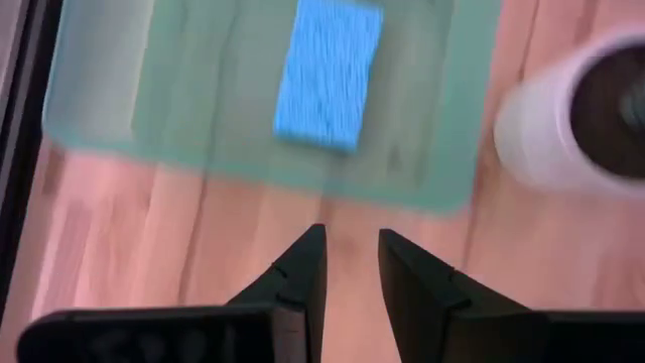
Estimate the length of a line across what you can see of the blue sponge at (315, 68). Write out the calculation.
True size ≈ 6.0 cm
Endpoints: (285, 62), (368, 80)
Size in pixels = √((368 - 285)² + (80 - 62)²) = 85 px
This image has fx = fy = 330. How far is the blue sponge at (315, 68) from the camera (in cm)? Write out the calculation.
Depth = focal length · true size / size in pixels = 330 · 6.0 / 85 = 23.3 cm
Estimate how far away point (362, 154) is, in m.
0.24
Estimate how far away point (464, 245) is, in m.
0.24
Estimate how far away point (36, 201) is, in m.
0.25
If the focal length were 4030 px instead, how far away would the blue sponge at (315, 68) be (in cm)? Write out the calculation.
Depth = focal length · true size / size in pixels = 4030 · 6.0 / 85 = 284.5 cm
